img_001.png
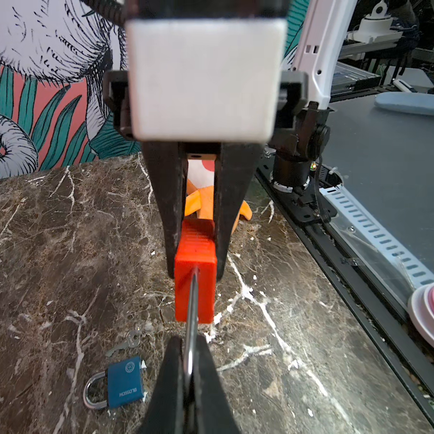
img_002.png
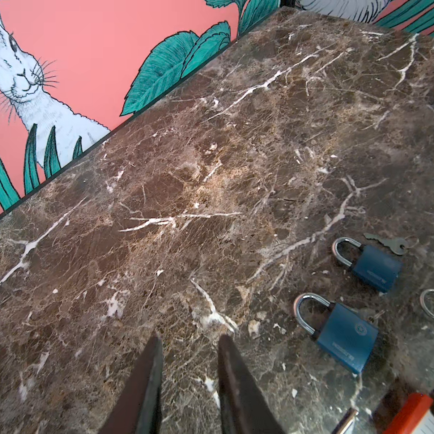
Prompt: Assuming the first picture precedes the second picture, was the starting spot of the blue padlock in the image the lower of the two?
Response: Yes.

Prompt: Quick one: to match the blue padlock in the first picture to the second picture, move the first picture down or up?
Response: Up.

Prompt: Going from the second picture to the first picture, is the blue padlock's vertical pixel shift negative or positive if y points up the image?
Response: Negative.

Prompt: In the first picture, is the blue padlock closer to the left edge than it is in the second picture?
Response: Yes.

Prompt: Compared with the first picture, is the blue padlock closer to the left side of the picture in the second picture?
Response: No.

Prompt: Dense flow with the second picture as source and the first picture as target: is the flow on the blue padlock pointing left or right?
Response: Left.

